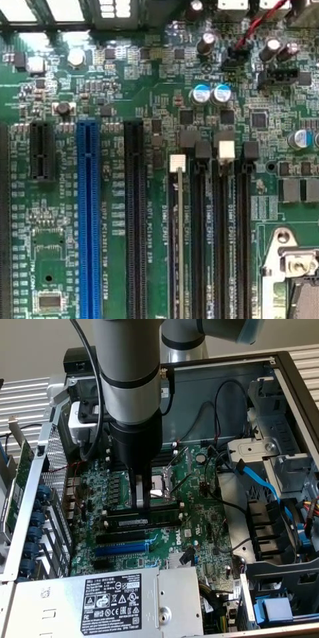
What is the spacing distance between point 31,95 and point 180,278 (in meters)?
0.11

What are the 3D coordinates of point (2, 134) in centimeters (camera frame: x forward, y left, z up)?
(17.9, 6.8, 1.1)

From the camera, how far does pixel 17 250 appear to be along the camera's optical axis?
186 millimetres

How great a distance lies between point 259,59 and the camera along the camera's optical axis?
0.644ft

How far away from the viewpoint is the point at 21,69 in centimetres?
18.9

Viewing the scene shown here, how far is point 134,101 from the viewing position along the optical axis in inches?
7.57

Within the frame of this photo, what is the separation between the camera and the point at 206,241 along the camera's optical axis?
0.19m

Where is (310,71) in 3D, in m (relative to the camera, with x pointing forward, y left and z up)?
(0.198, -0.071, 0.041)

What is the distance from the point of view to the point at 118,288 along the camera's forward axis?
18.6 centimetres

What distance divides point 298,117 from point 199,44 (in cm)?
5.6

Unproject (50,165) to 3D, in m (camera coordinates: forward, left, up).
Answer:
(0.181, 0.048, -0.003)

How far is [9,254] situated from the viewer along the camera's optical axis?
183 millimetres

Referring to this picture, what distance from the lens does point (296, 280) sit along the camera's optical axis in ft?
0.62

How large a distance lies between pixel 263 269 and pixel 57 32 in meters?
0.14

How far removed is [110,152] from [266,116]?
7.4 cm

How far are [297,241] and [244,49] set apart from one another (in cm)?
9.0

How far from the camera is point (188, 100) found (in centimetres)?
19.4
